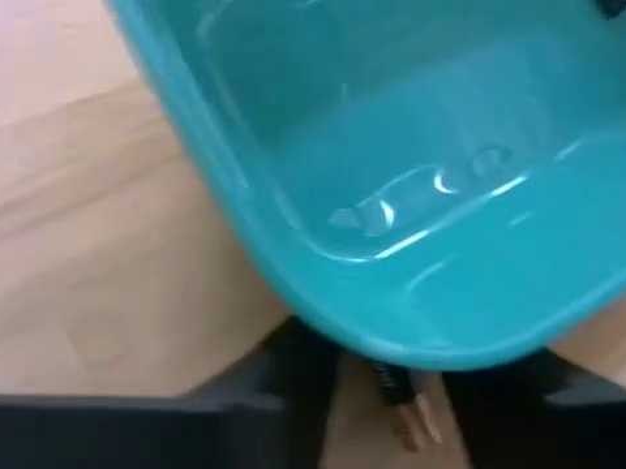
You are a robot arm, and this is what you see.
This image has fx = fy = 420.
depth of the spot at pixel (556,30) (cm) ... 10.0
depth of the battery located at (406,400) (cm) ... 8.9
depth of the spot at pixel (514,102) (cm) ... 9.8
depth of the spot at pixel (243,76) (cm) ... 9.2
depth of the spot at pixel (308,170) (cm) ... 9.3
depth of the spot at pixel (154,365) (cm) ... 9.0
